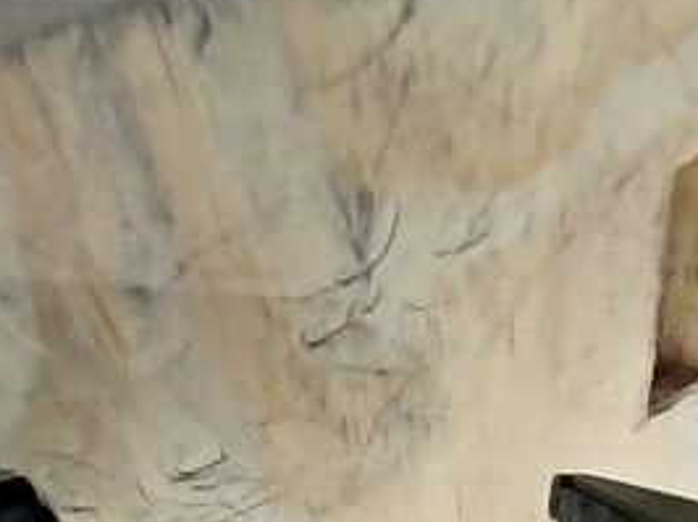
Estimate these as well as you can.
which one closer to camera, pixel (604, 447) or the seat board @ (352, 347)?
The seat board @ (352, 347).
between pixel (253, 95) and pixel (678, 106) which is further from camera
Pixel (678, 106).
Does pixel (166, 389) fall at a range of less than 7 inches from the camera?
Yes.
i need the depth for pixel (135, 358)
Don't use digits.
Three inches.
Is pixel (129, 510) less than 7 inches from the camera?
Yes.
